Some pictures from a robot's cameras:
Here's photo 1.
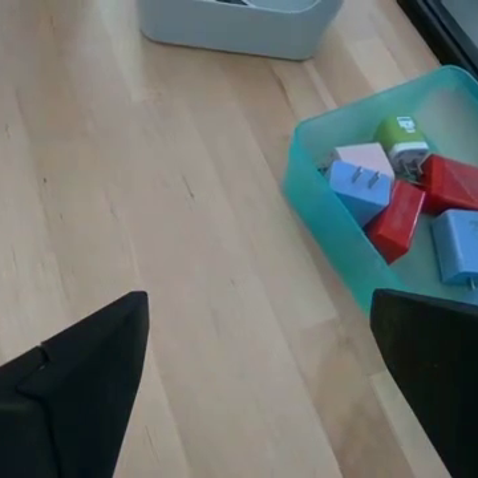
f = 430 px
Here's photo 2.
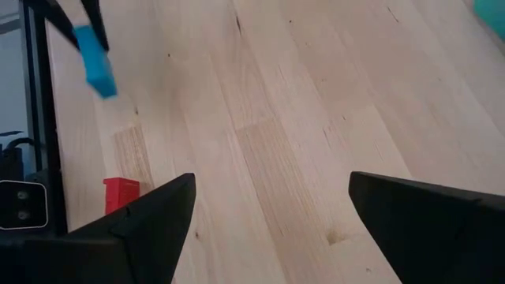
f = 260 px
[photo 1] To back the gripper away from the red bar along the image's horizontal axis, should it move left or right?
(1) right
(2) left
2
